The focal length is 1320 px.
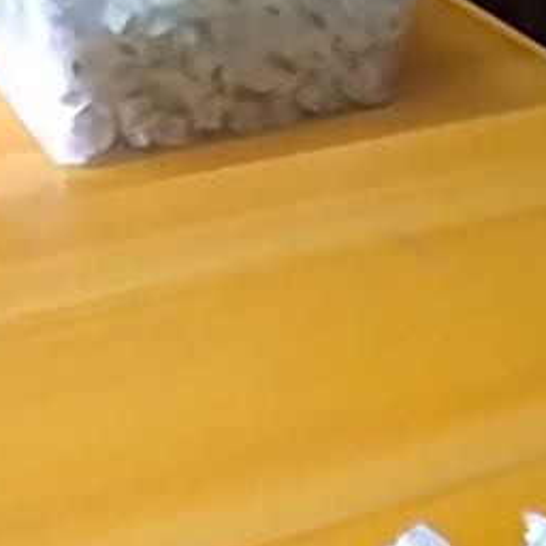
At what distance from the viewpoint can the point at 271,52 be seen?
34.54 inches

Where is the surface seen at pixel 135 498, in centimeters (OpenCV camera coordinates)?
(-5.7, 9.4, 54.5)

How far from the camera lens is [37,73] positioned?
33.01 inches

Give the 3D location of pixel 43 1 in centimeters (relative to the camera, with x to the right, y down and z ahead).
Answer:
(-13.6, -16.1, 79.8)

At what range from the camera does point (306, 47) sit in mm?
892

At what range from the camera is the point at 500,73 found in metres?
1.01

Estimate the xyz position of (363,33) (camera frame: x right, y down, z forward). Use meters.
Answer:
(0.061, -0.162, 0.911)

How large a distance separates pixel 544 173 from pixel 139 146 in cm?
26.3

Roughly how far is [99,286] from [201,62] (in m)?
0.22

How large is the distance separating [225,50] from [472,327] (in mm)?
301

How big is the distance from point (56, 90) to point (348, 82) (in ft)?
0.70

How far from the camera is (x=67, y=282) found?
68.8cm

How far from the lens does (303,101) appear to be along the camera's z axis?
35.96 inches

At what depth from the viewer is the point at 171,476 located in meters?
0.56

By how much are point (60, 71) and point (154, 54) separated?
0.06m

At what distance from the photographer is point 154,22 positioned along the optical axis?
0.83 metres

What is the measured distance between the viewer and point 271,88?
0.89 metres

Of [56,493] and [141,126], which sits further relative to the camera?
[141,126]
